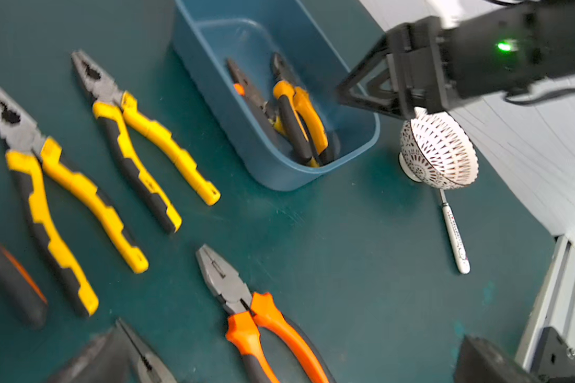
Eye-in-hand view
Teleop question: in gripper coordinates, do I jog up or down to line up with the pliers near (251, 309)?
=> down
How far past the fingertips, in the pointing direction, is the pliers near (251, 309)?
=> 13.4 cm
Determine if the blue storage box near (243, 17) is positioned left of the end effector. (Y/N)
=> Y
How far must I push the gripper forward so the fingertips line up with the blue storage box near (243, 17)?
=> 41.1 cm
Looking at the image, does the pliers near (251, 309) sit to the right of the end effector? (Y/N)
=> N
